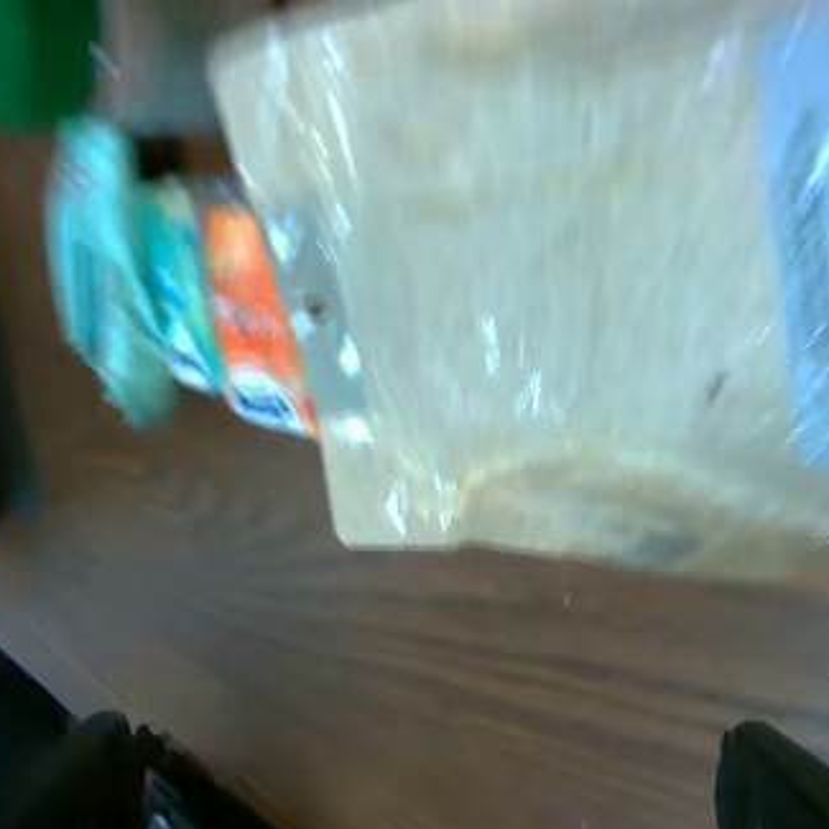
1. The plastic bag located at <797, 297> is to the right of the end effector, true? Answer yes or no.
yes
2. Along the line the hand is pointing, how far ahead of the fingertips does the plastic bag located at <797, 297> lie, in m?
It's 0.09 m.
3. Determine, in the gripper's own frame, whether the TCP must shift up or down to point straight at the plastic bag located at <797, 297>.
Move the gripper up.
